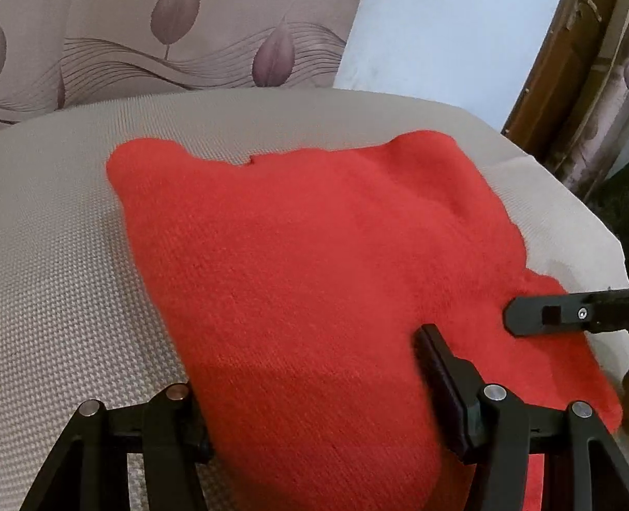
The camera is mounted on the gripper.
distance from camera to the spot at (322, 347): 8 centimetres
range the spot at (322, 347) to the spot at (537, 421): 6 centimetres
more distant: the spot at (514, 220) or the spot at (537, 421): The spot at (514, 220)
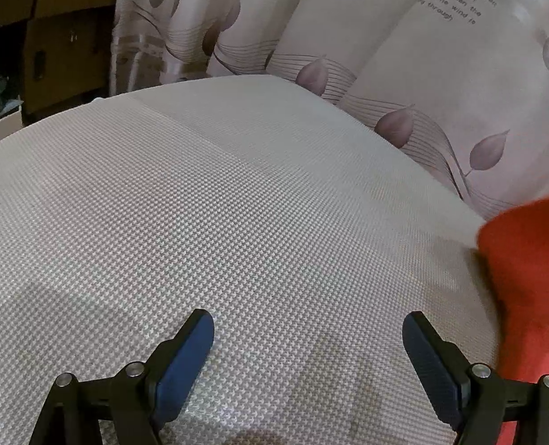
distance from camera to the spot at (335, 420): 11 centimetres
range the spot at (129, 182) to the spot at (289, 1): 41 centimetres
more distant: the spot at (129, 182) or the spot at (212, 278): The spot at (129, 182)
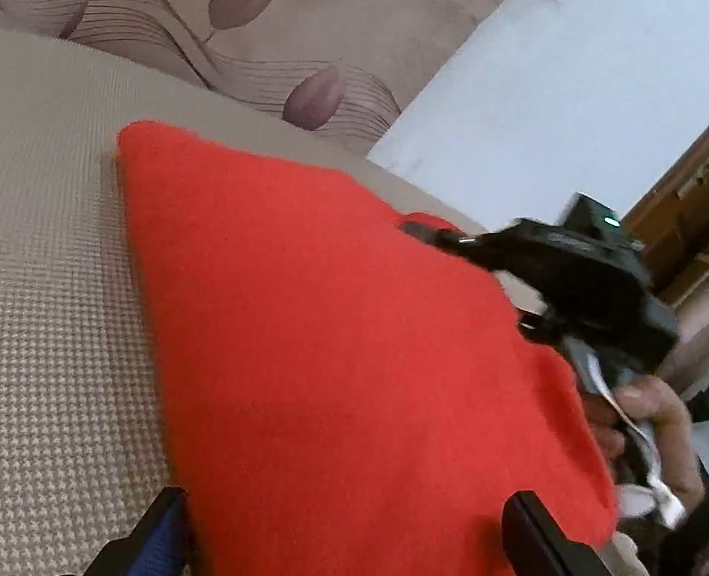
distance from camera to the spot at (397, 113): 52 centimetres
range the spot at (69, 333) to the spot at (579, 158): 74 centimetres
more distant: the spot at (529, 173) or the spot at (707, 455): The spot at (707, 455)
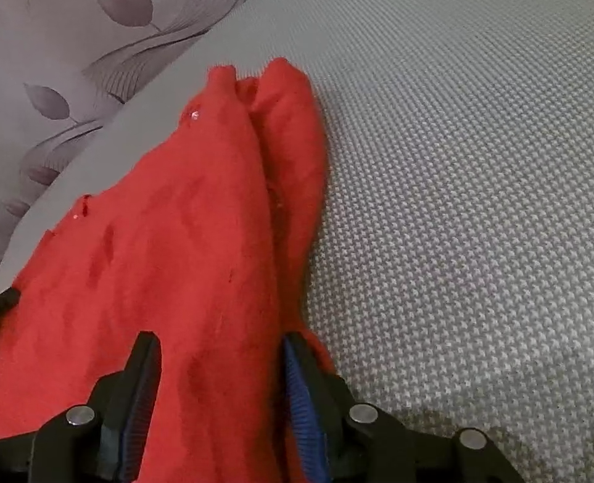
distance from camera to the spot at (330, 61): 22 centimetres
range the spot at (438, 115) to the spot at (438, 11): 8 centimetres
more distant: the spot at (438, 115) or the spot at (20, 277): The spot at (20, 277)
